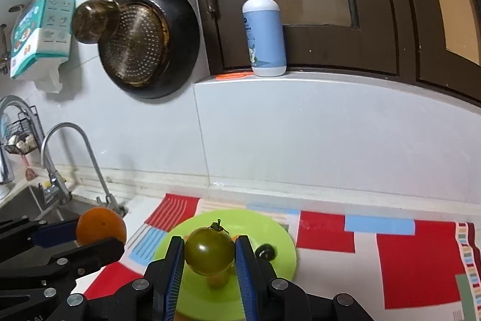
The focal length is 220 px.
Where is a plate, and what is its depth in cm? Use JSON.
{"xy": [282, 255], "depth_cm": 30.0}
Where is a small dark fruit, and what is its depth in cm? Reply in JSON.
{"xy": [264, 251], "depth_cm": 29.9}
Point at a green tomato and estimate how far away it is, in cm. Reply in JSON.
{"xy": [208, 251], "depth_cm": 10.8}
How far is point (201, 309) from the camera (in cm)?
24.8
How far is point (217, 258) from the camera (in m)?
0.108
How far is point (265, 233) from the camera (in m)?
0.346
